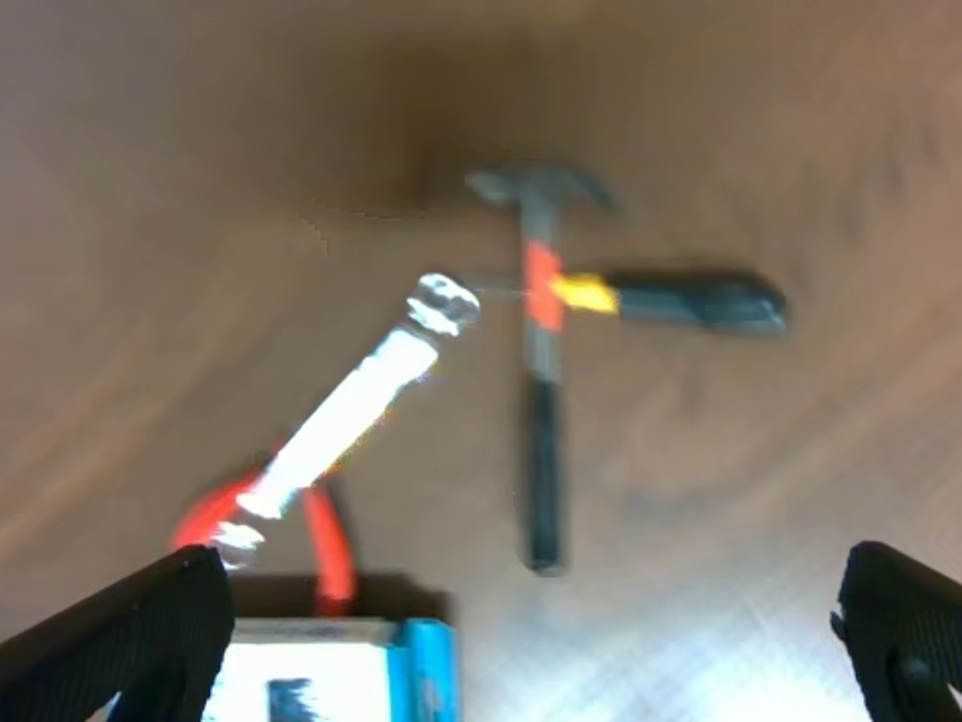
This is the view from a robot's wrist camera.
The left/right gap between the gripper fingers and the orange label at <544, 307> measures 8 mm to the right.
The left/right gap between the gripper fingers and the yellow-and-grey screwdriver at <732, 301> measures 92 mm to the right.
Along the gripper's pointing direction, the yellow-and-grey screwdriver at <732, 301> lies ahead of the fingertips by 204 mm.
The camera's distance to the orange label at <544, 307> comes out to 304 mm.
